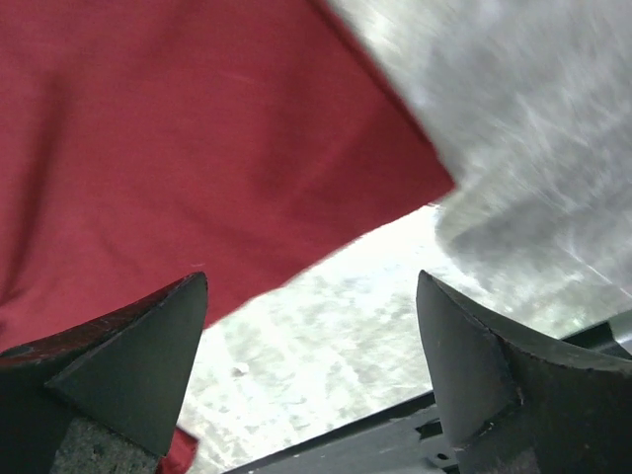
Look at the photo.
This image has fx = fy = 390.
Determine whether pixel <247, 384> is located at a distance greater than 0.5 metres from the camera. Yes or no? No
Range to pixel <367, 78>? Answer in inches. 5.2 inches
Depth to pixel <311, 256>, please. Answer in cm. 18.2 centimetres
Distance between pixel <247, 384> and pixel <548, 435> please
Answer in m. 0.233 metres
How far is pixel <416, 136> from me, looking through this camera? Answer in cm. 13.8 centimetres
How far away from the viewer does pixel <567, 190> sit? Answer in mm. 129 millimetres
